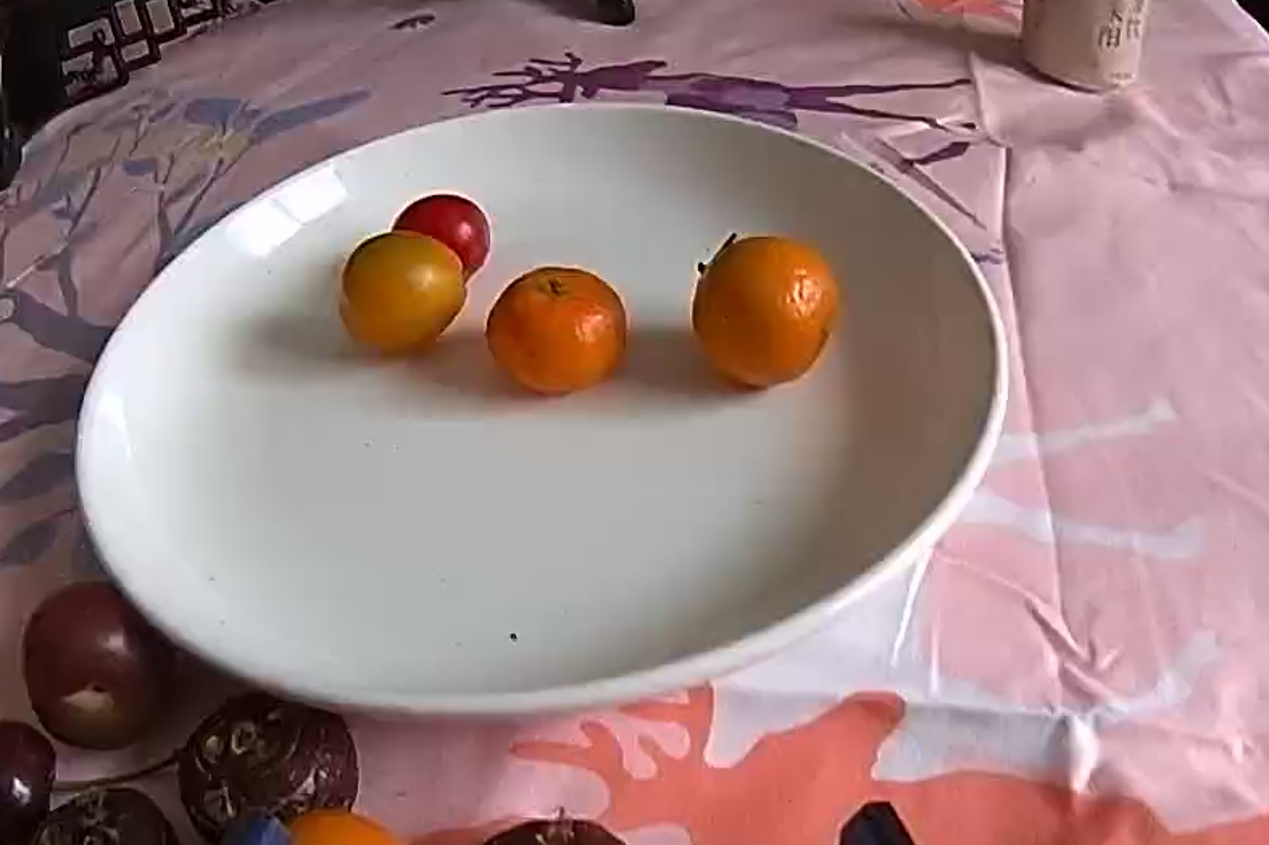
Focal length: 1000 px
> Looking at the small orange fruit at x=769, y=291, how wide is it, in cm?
3.9 cm
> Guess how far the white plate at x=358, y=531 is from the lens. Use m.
0.253 m
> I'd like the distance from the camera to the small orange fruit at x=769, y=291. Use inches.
9.7 in
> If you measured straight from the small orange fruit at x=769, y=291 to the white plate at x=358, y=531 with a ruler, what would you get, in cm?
12.3 cm
